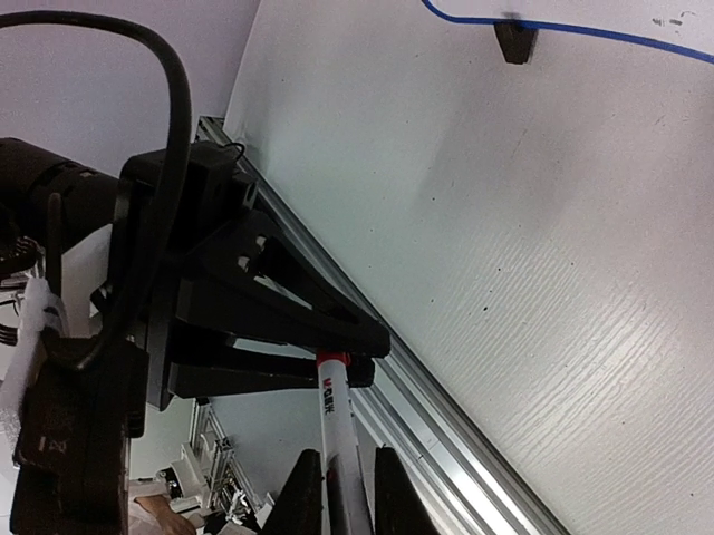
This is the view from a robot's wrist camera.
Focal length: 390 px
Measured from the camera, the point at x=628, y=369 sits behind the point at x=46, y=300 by 4.4 inches.
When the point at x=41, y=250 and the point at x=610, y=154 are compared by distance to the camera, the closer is the point at x=41, y=250.
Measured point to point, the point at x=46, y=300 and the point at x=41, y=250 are 2.5 inches apart.
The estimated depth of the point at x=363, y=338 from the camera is 5.4 inches.
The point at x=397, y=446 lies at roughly 12.8 inches from the camera.
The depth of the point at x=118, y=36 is 16.3 inches.
